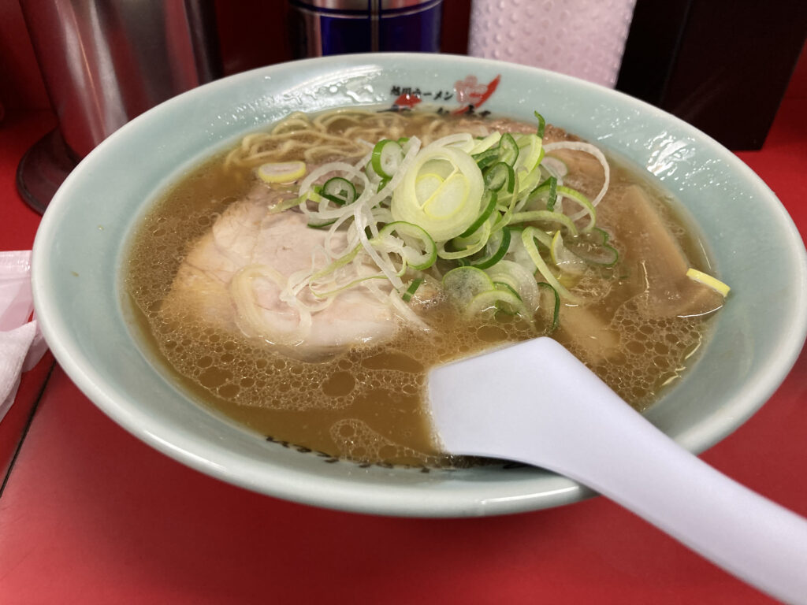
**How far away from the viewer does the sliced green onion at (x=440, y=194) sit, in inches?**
8.3 in

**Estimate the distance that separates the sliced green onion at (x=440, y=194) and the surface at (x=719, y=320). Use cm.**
8.0 cm

